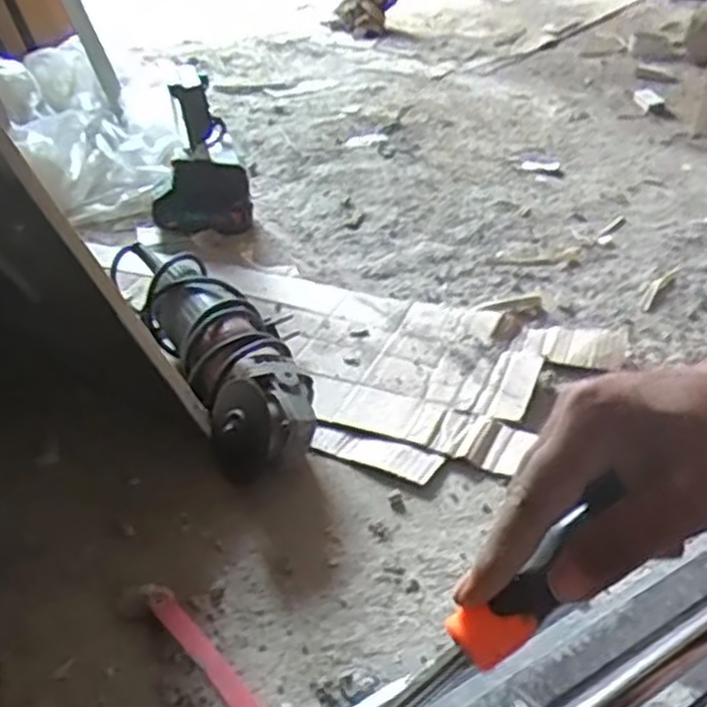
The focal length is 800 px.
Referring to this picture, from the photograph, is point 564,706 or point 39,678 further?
point 39,678

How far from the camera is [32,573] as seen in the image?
0.529 meters

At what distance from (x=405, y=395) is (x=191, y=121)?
426 millimetres

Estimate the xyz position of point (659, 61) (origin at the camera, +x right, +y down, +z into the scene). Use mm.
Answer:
(658, -628, 1736)

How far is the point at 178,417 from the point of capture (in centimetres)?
65.2

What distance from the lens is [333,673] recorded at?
18.11 inches

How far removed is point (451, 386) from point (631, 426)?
0.408 meters

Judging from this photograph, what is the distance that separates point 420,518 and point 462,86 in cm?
121.6

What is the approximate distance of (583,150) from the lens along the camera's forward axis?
1.274 metres

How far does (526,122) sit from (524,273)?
1.967 ft

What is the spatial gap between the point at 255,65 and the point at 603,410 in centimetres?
166.9

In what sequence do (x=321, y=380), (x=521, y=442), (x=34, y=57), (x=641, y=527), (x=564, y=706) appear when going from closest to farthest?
(x=641, y=527)
(x=564, y=706)
(x=521, y=442)
(x=321, y=380)
(x=34, y=57)

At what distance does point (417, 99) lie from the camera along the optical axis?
153.1cm

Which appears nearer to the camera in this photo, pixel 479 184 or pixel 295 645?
pixel 295 645

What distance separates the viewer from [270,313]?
0.809m

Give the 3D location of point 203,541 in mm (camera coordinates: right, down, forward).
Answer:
(-105, 131, 553)

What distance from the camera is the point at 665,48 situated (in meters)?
1.801

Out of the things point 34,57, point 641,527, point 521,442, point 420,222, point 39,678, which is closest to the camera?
point 641,527

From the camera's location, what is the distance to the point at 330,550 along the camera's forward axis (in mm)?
546

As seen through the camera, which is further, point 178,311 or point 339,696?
point 178,311

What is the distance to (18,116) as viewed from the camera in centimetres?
137.8

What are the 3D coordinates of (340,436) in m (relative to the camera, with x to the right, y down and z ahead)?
(-0.011, 0.067, 0.644)

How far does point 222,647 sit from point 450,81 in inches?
53.79
